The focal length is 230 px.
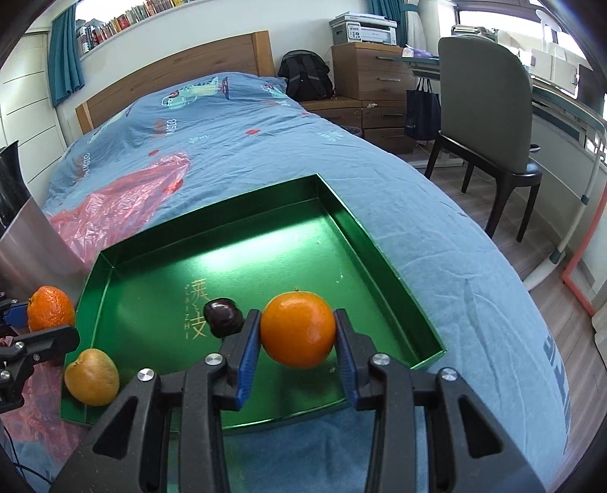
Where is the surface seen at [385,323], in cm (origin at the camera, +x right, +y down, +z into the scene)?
(6.4, 4.9, 15.4)

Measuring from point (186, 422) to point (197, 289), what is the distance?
16.6cm

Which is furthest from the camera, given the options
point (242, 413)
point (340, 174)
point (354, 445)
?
point (340, 174)

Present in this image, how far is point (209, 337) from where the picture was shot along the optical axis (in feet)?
0.544

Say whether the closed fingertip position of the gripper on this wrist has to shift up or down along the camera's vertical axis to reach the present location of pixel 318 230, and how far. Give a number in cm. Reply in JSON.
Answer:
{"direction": "up", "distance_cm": 6.0}

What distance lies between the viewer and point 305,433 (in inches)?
4.38

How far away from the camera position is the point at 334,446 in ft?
0.332

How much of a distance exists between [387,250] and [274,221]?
12.2 cm

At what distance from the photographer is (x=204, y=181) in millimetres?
361

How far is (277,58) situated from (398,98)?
89.1cm

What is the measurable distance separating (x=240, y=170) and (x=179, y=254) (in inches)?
7.70

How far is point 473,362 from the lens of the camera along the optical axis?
0.364 feet

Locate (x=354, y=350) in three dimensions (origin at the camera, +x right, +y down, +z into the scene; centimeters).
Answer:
(2.3, 3.8, 8.5)

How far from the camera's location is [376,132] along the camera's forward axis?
1.388m

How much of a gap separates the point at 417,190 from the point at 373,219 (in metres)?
0.098

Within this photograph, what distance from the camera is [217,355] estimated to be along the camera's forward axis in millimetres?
80

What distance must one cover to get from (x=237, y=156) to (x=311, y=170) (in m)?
0.189

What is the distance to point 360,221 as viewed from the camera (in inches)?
8.95

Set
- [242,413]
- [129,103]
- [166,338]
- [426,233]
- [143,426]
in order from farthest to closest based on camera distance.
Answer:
[129,103] > [426,233] > [166,338] > [242,413] > [143,426]

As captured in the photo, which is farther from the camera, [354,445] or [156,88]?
[156,88]

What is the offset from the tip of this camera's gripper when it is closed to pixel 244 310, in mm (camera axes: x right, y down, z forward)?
(-42, 8, 51)

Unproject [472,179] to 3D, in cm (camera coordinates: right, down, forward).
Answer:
(121.7, -51.9, 121.6)

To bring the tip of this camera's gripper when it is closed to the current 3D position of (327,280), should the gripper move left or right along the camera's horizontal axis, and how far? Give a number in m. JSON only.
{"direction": "right", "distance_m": 0.024}

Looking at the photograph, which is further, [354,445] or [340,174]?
[340,174]

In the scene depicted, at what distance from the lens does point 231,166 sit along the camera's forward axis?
39.2 cm

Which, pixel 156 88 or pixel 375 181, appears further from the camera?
pixel 156 88

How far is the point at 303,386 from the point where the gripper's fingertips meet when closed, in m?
0.048
